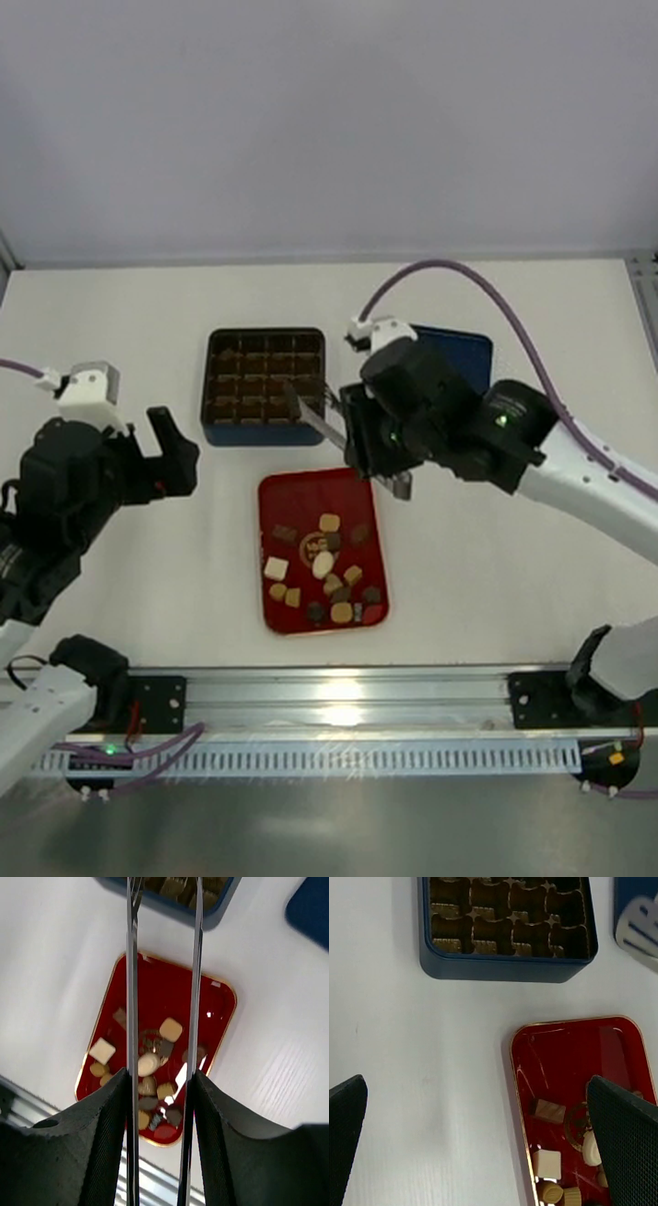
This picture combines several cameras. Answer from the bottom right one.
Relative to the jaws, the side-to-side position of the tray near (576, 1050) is 11 centimeters to the right.
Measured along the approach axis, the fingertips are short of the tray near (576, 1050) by 17 centimeters.
